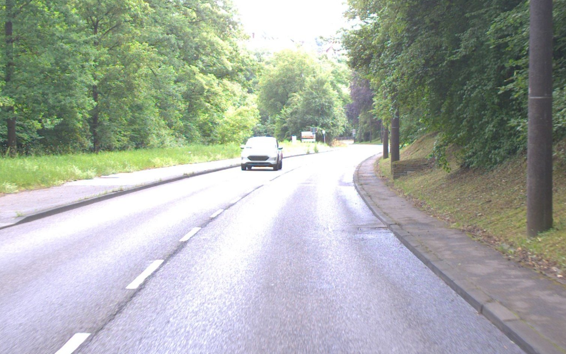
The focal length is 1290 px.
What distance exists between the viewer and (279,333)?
10.2 metres

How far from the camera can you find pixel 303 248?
18.1 metres

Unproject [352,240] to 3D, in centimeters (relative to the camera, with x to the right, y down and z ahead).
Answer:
(107, 96, 1966)

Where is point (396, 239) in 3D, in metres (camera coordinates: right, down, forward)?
(1.75, 0.96, 19.77)

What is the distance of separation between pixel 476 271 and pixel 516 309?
322 centimetres

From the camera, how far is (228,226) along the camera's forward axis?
2307 centimetres

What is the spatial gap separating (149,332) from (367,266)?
5.79 metres

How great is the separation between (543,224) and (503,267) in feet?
7.20

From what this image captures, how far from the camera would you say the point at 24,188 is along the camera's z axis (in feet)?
114

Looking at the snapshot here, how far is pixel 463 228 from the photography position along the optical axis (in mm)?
21127

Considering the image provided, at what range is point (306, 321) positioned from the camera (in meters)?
10.9

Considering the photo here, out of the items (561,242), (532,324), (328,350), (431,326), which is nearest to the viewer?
(328,350)

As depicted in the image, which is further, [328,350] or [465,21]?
[465,21]

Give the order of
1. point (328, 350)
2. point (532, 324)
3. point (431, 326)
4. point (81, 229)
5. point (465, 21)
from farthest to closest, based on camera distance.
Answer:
1. point (465, 21)
2. point (81, 229)
3. point (431, 326)
4. point (532, 324)
5. point (328, 350)

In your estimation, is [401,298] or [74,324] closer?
[74,324]

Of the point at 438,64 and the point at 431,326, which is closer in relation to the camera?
the point at 431,326

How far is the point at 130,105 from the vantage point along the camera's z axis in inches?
2933

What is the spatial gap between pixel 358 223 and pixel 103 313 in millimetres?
12977

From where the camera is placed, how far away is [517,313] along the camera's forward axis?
1073 centimetres

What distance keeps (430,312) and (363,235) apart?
30.8ft

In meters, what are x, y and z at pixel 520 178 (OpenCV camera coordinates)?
(4.77, 0.03, 25.73)

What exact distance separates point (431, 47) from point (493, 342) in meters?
19.0

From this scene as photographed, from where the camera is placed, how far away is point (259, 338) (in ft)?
32.9
